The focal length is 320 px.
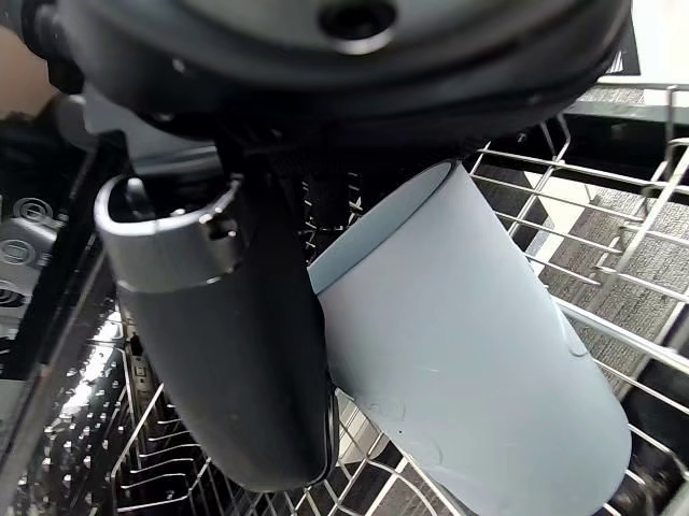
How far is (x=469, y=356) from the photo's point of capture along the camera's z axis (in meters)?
0.08

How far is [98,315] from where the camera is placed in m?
0.19

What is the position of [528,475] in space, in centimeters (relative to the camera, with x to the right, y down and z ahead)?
(5.3, 6.0, 9.3)

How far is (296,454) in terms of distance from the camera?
0.08 m

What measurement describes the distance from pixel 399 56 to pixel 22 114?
0.593 feet

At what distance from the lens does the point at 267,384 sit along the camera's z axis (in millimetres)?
67

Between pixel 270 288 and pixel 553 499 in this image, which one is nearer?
pixel 270 288

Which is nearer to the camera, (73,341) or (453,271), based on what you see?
(453,271)

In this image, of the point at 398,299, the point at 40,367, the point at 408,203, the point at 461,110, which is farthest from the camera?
the point at 40,367

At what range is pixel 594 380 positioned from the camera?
0.329ft

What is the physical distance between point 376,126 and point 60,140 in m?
0.17

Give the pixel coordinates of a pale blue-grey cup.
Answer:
(474, 356)

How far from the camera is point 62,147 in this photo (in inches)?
6.05

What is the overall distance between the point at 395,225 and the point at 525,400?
0.214 ft

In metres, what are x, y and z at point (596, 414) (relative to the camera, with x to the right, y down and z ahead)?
(0.078, 0.045, 0.099)

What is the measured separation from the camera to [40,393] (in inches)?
7.55

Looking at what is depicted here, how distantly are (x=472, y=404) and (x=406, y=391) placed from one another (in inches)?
0.69

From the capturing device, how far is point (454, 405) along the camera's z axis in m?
0.09
